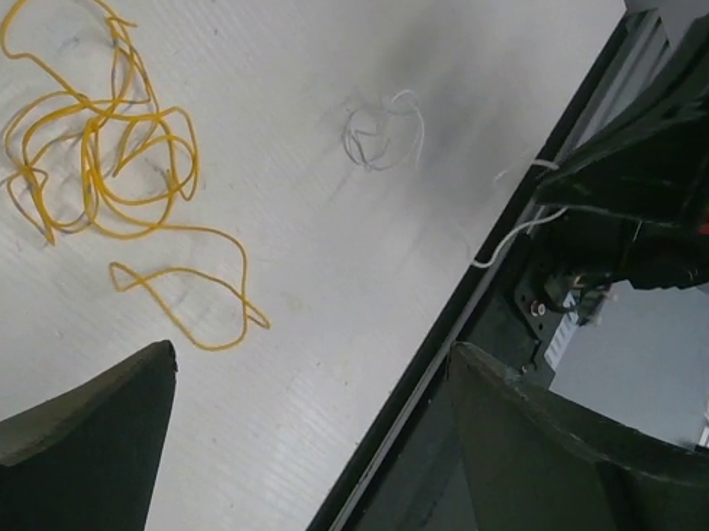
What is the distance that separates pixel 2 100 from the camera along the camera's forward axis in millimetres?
247

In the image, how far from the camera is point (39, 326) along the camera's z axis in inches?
10.21

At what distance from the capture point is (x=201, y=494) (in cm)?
31.9

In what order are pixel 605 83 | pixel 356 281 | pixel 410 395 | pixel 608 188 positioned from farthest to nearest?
1. pixel 605 83
2. pixel 410 395
3. pixel 356 281
4. pixel 608 188

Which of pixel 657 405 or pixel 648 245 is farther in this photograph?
pixel 657 405

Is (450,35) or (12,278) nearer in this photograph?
(12,278)

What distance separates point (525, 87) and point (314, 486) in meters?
0.376

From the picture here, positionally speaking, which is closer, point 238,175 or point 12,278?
point 12,278

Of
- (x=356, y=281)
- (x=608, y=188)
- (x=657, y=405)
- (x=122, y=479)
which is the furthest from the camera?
(x=657, y=405)

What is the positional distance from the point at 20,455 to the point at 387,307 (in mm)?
345

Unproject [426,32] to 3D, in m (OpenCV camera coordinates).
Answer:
(0.052, -0.170, 0.426)

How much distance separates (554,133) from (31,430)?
1.776 ft

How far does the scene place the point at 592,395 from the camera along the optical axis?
59.5cm

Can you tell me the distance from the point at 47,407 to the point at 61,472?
0.060 ft

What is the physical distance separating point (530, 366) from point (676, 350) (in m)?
0.342

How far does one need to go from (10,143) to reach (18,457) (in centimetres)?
22.6

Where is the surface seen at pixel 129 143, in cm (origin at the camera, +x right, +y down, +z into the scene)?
(-11.5, -6.2, 28.6)

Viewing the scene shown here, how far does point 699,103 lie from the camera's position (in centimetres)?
30.2

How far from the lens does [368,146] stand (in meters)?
0.393

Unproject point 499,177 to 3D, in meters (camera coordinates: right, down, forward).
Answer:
(0.122, -0.074, 0.493)

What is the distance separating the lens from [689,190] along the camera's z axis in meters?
0.328

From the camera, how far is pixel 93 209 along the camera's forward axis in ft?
0.901

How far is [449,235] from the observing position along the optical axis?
1.485ft
